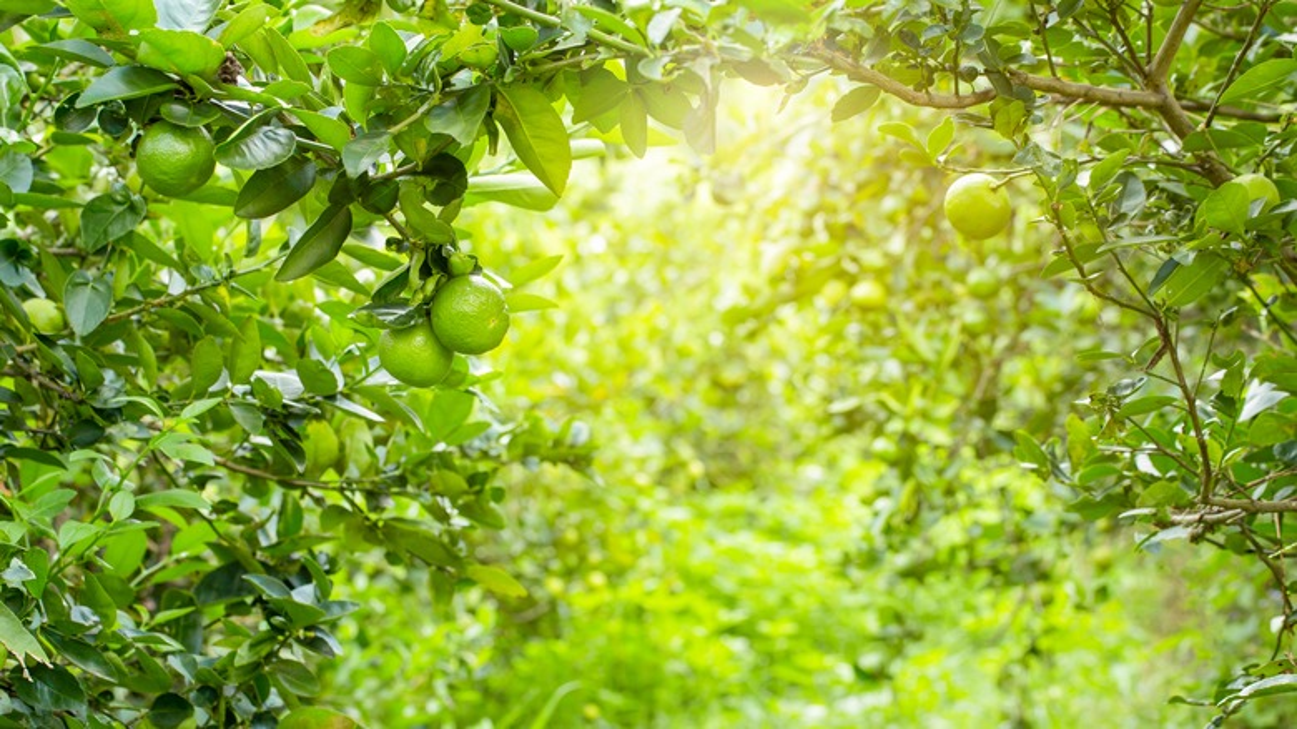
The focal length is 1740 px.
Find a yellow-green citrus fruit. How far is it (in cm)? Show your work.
Location: (469, 315)
Edges: (443, 283), (496, 347)
Apparent size = √((496 - 443)² + (347 - 283)²) = 83 px
Physical size ≈ 4.7 cm
Distance from the camera = focal length · physical size / apparent size = 1740 · 4.7 / 83 = 98.5 cm
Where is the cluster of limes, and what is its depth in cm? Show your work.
Location: (446, 332)
Edges: (389, 373), (503, 292)
Apparent size = √((503 - 389)² + (373 - 292)²) = 140 px
Physical size ≈ 8.0 cm
Distance from the camera = focal length · physical size / apparent size = 1740 · 8.0 / 140 = 99.4 cm
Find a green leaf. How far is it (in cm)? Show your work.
Location: (536, 133)
Edges: (507, 87), (564, 187)
Apparent size = √((564 - 507)² + (187 - 87)²) = 115 px
Physical size ≈ 6.4 cm
Distance from the camera = focal length · physical size / apparent size = 1740 · 6.4 / 115 = 96.8 cm
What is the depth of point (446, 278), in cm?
100.8
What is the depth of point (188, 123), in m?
0.955
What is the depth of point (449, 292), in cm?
99.3
